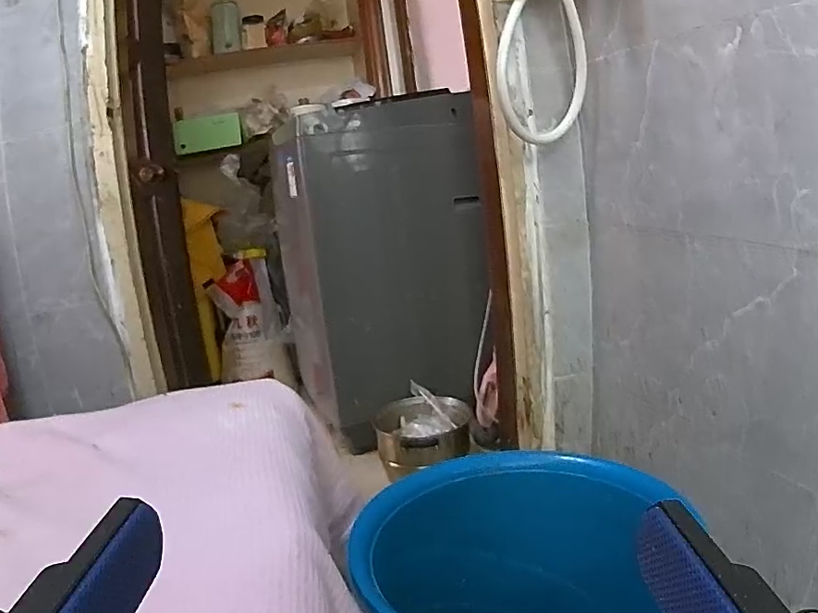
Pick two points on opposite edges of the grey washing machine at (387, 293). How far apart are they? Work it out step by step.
Actual size ~ 72.1 cm
Edges: (368, 102), (398, 397)
Size in the image = sqrt((398 - 368)**2 + (397 - 102)**2) = 297 px
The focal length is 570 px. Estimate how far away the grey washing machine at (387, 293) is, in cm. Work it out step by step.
Depth = focal length * actual size / size in the image = 570 * 72.1 / 297 = 138.4 cm
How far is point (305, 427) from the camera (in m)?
0.471
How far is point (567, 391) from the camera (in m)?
1.099
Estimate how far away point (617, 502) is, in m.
0.457
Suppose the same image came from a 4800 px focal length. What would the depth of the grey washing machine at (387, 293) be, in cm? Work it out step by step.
Depth = focal length * actual size / size in the image = 4800 * 72.1 / 297 = 1165.3 cm
